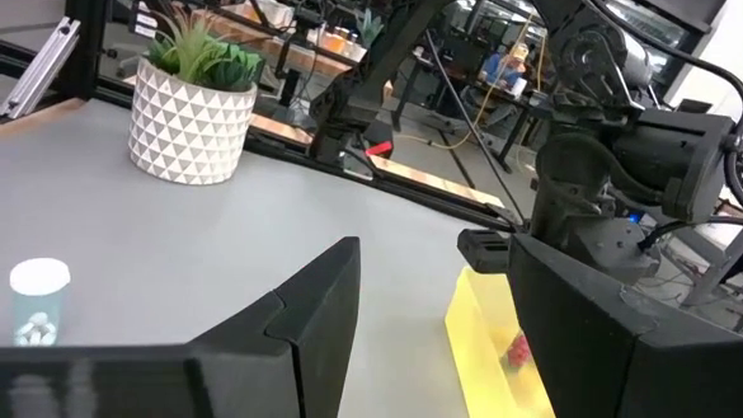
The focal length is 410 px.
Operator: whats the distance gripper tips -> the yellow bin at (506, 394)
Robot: 25 cm.
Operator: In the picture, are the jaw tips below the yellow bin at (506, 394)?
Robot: No.
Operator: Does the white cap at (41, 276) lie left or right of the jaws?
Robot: Left.
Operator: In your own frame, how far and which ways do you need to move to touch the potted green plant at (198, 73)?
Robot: 24 cm to the left, 1 cm up, 38 cm forward.
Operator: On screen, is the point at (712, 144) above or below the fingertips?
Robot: Above.
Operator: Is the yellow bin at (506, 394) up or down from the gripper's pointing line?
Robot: Down.
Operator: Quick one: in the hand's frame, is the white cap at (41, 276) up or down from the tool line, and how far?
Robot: 8 cm down.
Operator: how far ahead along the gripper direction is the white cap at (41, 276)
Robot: 11 cm.
